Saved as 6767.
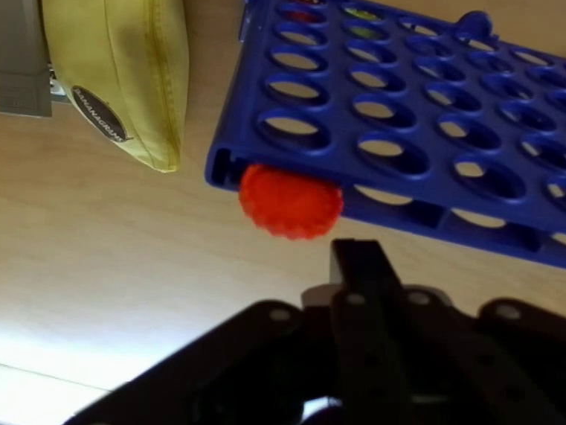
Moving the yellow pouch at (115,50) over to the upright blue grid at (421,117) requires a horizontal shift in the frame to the right.
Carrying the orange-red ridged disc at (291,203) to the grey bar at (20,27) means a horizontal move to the left in the frame.
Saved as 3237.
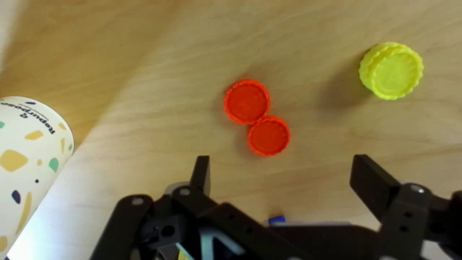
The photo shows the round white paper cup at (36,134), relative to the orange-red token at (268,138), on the left.
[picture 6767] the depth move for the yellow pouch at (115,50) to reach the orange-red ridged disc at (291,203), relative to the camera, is closer
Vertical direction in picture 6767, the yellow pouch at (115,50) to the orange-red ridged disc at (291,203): down.
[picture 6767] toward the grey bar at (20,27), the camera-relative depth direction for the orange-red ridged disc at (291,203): farther
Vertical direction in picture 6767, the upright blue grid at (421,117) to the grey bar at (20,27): up.
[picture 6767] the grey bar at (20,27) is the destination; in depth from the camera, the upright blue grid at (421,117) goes farther
